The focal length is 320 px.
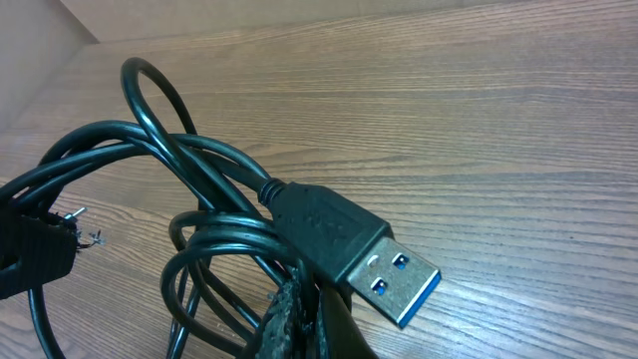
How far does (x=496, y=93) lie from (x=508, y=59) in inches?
2.13

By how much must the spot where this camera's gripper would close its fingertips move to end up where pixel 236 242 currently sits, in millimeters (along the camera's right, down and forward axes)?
(-26, -14, 11)

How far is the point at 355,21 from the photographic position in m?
0.500

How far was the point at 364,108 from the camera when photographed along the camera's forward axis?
0.399 m

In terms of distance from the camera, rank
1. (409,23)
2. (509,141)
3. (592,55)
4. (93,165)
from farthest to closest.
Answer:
(409,23) → (592,55) → (509,141) → (93,165)

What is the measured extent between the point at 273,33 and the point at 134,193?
1.130 feet

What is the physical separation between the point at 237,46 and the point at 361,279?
1.891ft

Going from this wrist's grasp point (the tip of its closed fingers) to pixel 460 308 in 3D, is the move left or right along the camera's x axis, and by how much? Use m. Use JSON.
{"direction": "right", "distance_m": 0.114}

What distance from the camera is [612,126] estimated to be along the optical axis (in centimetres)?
29.1

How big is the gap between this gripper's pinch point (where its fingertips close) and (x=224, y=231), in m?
0.036

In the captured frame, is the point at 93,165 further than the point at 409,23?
No

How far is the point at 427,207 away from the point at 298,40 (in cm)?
35.5

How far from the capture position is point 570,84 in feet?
1.073

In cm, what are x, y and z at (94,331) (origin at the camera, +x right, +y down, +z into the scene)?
(-24.5, 16.9, 35.3)

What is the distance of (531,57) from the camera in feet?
1.182

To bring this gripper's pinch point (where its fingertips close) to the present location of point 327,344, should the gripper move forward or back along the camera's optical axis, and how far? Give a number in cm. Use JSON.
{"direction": "back", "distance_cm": 3.5}

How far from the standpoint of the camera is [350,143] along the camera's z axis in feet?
1.234

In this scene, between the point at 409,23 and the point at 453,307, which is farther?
the point at 409,23

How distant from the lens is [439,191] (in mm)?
311

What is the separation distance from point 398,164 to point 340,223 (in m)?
0.267

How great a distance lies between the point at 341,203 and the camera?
0.303 ft

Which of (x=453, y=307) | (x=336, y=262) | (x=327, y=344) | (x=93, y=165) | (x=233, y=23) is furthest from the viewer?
(x=233, y=23)

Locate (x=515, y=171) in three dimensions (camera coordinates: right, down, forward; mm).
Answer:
(185, -6, 298)

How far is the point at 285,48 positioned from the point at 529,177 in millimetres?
394

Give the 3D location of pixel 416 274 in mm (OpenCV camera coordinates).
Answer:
(23, 22, 75)

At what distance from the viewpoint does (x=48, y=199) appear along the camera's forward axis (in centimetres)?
11.1
